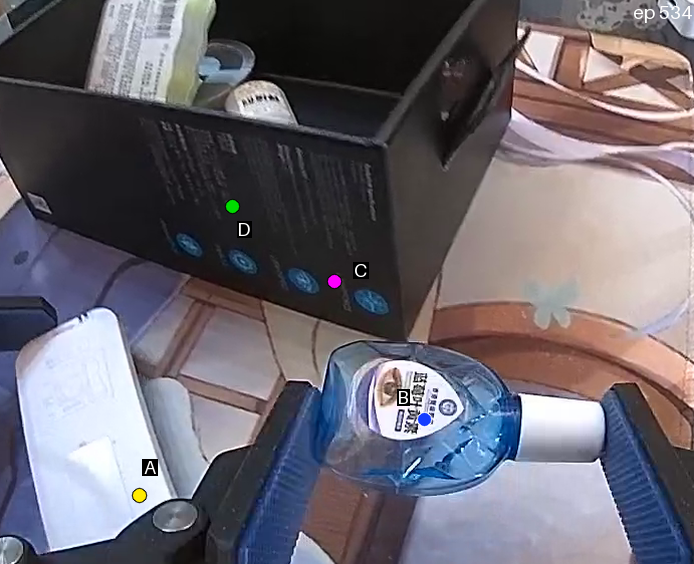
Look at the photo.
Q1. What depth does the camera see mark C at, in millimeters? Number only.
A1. 170

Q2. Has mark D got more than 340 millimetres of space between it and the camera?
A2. no

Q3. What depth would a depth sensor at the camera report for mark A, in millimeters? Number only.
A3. 143

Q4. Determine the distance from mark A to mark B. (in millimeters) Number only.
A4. 80

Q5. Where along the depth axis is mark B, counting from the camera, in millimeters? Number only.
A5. 109

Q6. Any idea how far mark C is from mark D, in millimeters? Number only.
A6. 35

